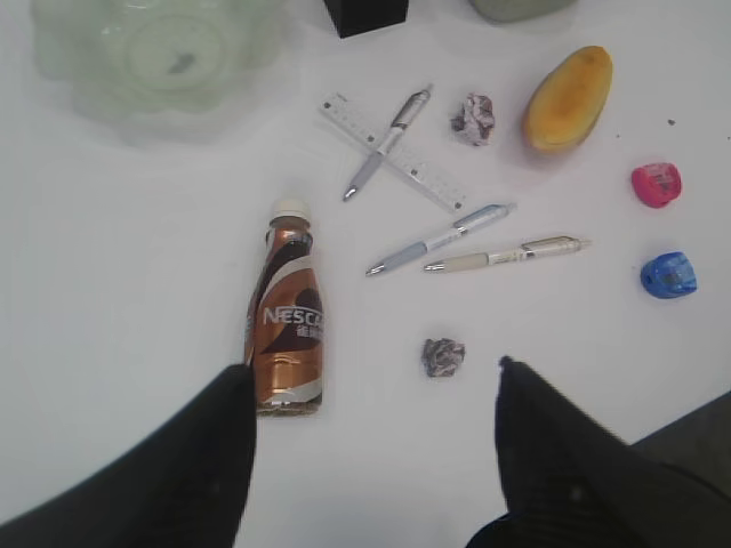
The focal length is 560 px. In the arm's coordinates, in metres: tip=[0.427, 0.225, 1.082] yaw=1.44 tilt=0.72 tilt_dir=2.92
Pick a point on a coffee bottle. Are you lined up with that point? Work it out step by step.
Coffee bottle: pixel (282, 353)
Going straight down, the gripper lands at: (334, 445)
Offset right in the picture ≈ -0.039 m
Offset up in the picture ≈ 0.058 m
Picture right, in the arm's axes = (cos(yaw), sin(yaw)) = (cos(1.44), sin(1.44)) = (0.130, 0.991)
Picture up, in the arm's axes = (-sin(yaw), cos(yaw)) = (-0.991, 0.130)
Move = offset right × picture right + offset up × picture up = -0.039 × (0.130, 0.991) + 0.058 × (-0.991, 0.130) = (-0.063, -0.031) m
Target = tip + move = (0.427, 0.225) + (-0.063, -0.031) = (0.364, 0.194) m
Length of the move = √((-0.063)² + (-0.031)²) = 0.070 m
Lined up (within 0.02 m)? 0.070 ≥ 0.02, so no
